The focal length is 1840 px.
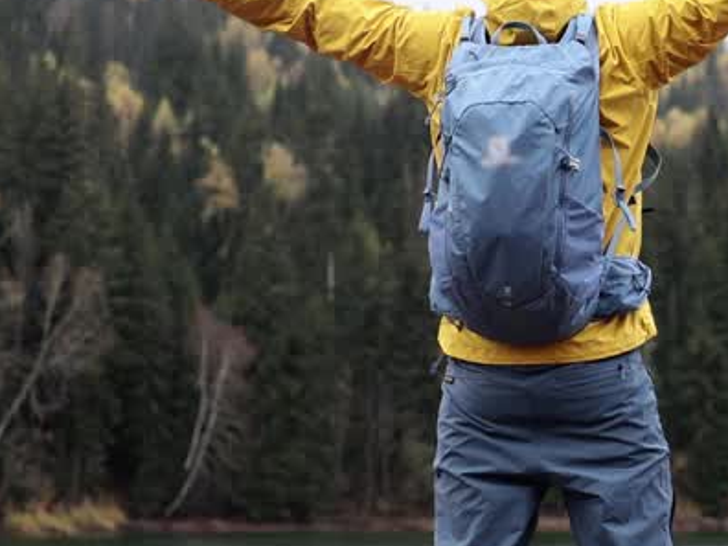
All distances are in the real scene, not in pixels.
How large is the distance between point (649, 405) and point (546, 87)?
123 cm

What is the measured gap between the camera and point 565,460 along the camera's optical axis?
6.40 metres

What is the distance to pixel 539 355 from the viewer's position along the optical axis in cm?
624

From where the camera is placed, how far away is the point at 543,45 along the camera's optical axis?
6293mm

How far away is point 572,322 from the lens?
6028mm

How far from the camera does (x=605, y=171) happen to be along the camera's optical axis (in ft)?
20.7

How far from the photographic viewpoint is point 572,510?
652 centimetres

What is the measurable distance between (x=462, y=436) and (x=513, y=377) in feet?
1.24

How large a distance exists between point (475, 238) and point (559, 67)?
0.68 metres

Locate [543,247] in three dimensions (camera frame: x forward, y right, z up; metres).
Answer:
(5.90, 0.57, 0.08)

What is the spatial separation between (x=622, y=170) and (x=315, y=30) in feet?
4.19

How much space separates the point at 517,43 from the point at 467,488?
1586 millimetres

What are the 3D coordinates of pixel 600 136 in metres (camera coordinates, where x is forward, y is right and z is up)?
(6.27, 0.80, 0.47)

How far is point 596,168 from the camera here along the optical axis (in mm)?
6150

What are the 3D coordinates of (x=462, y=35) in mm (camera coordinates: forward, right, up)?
(6542, 350, 836)

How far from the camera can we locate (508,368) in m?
6.32

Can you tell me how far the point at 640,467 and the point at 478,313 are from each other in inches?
33.8

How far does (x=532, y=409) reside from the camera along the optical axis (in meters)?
6.35
